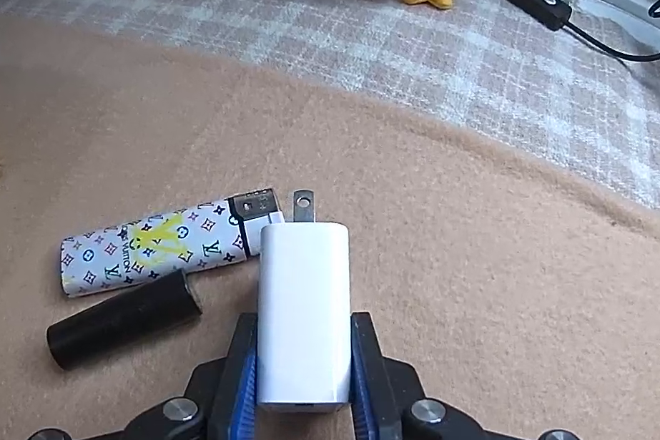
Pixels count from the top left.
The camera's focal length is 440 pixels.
1. Between the white charger at x=302, y=288 and the black cylinder at x=159, y=304, what's closest to the camera? Answer in a sentence.
The white charger is nearer.
2. To grasp the white charger at x=302, y=288, what opening width is needed, in inches? No need to be exact. Tell me briefly.
Around 1 inch, I'd say.
